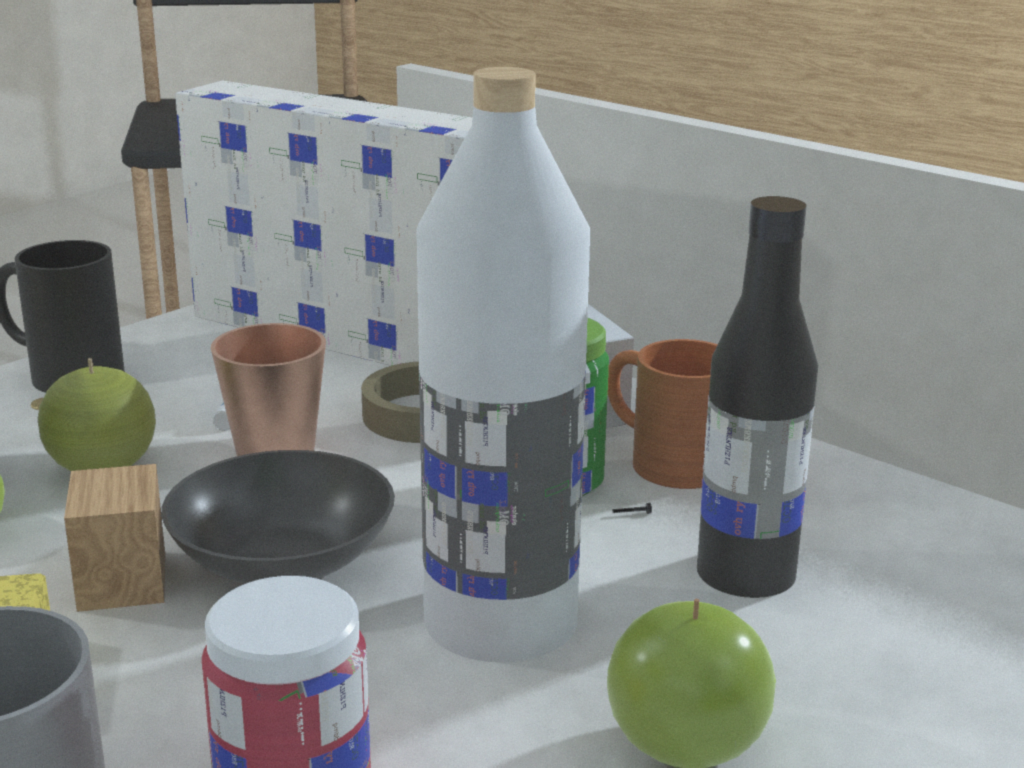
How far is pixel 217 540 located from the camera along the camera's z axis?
875 mm

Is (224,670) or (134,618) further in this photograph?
(134,618)

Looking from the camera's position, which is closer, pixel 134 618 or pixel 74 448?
pixel 134 618

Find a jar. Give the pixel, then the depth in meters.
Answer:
[286,677], 0.597 meters

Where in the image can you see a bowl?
(278, 513)

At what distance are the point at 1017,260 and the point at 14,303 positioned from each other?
2.448 metres

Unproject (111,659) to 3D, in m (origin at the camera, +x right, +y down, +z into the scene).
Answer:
(-0.218, 0.150, 0.772)

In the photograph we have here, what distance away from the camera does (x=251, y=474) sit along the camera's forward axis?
910 millimetres

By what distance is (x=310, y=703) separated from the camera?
1.975ft

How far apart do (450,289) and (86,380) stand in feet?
1.168

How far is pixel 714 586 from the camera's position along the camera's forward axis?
842mm

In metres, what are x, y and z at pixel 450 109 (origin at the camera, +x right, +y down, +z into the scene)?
(-0.059, -0.264, 1.364)

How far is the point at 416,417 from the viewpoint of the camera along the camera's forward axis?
3.313 ft

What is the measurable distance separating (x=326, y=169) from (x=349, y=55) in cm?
171.6

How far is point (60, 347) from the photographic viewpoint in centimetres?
107.3

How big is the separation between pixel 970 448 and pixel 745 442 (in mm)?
379

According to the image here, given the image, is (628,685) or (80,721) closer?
(80,721)

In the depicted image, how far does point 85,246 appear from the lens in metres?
1.110

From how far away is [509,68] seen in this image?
27.45 inches
